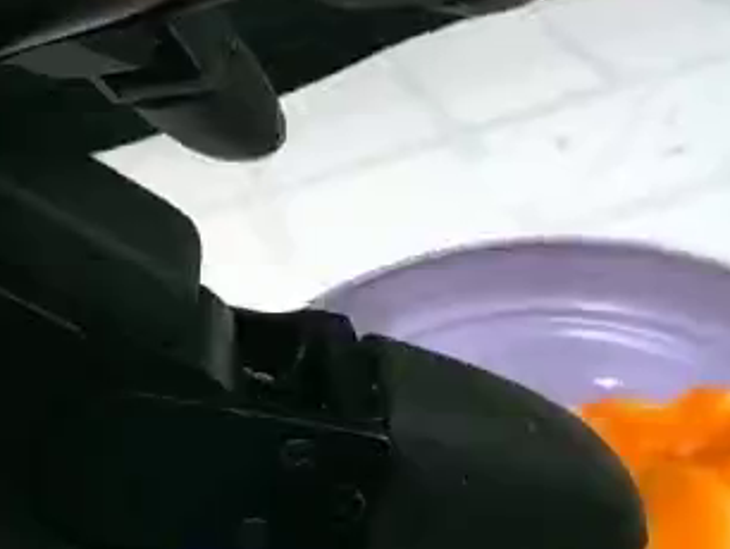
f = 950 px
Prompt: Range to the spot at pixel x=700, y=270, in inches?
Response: 11.5

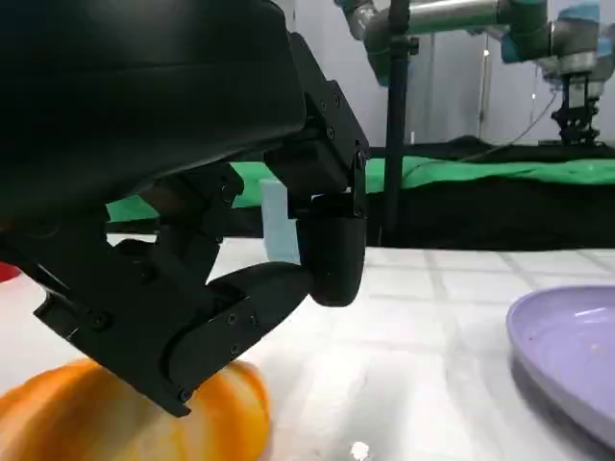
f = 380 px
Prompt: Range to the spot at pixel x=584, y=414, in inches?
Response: 5.8

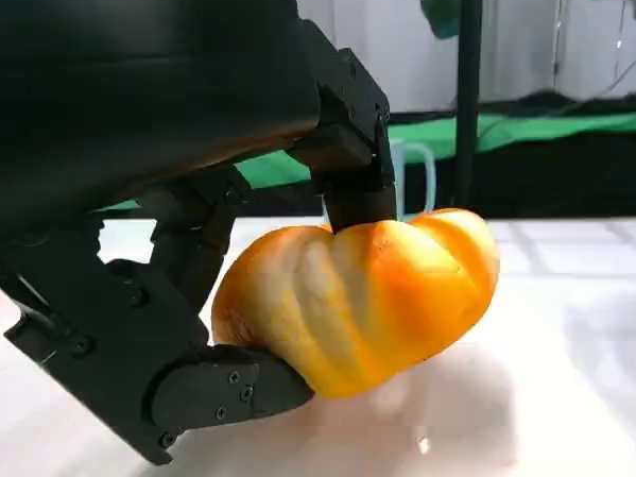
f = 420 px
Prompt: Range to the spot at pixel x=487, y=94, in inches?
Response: 57.0

